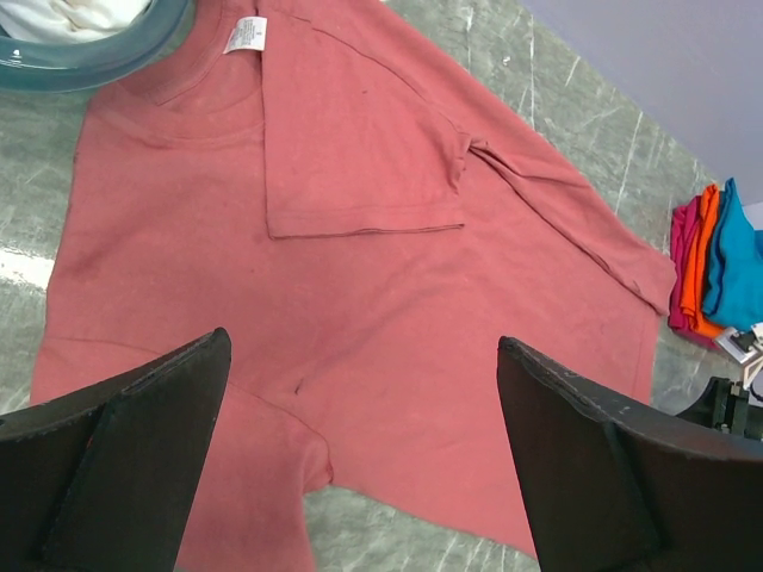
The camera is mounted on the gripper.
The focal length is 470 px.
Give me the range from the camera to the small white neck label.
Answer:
approximately 13.7 inches
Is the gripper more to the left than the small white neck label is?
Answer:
no
